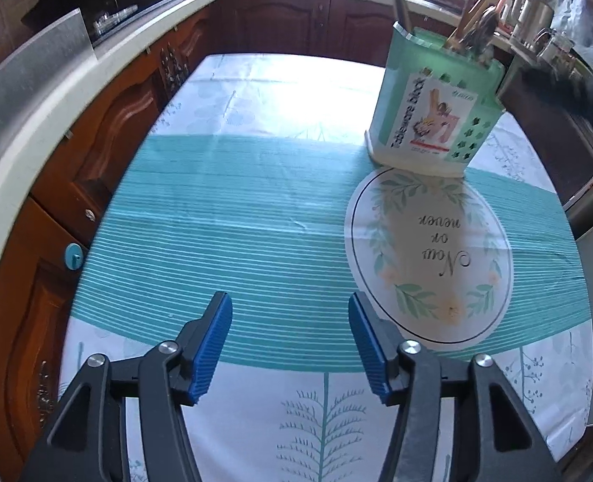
For the spot at pixel (204, 119) and the spot at pixel (260, 185), which is farther from the camera? It's the spot at pixel (204, 119).
Work out how far the tablecloth at (230, 231) is from the camera's viewpoint. 21.6 cm or so.
Need depth of the green tableware holder at (434, 116) from the camera. The camera is 19.3 cm from the green tableware holder at (434, 116).
